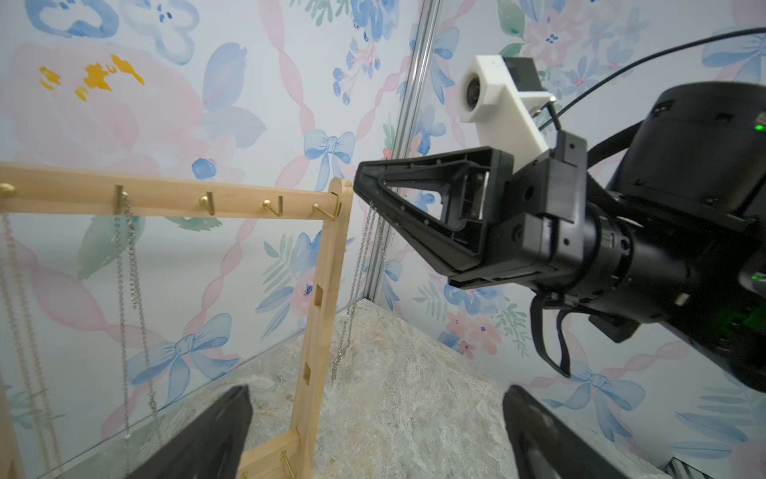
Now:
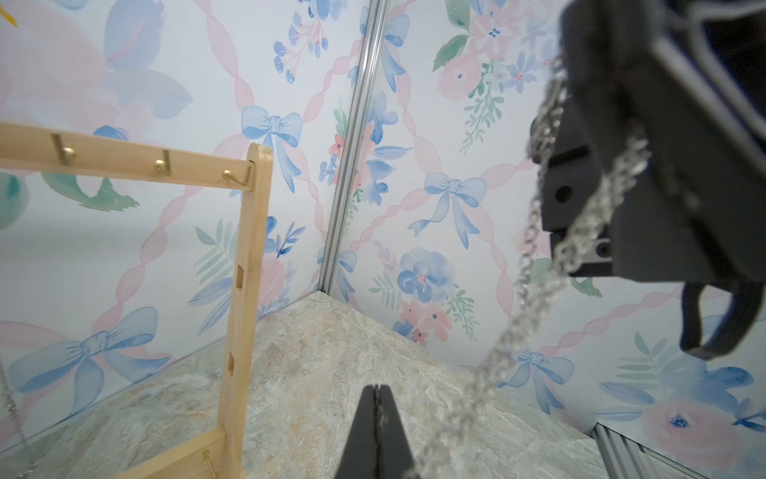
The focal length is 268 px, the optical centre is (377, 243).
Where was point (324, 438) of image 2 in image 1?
[380, 447]
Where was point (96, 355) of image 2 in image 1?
[185, 355]
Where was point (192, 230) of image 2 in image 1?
[261, 245]
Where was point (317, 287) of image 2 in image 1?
[363, 295]
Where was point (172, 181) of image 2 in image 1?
[274, 217]
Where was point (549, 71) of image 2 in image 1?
[613, 74]
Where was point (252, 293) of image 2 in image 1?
[330, 311]
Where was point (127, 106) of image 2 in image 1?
[216, 140]
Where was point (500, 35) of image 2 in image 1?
[558, 41]
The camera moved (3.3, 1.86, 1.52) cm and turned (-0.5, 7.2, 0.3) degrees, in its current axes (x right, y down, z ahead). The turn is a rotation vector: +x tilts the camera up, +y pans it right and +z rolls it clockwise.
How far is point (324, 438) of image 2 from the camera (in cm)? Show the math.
In image 1: (380, 447)
Lens distortion: small, but non-square pixels can throw off triangulation
Estimated depth ≈ 39.6 cm
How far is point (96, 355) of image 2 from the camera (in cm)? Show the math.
In image 1: (185, 355)
Lens distortion: small
With the camera's turn undone = (185, 355) rotated by (0.5, -7.2, -0.3) degrees = (130, 365)
Shift in x = 130 − 96 = 34 px
Pixels from centre = 130 − 377 = -247 px
Depth = (focal length × move right − pixels from centre × move ahead) / shift = (268 × 3.3 − (-247) × 1.52) / 34 = (884.4 − (-375.44)) / 34 = 1259.84 / 34 = 37.1 cm
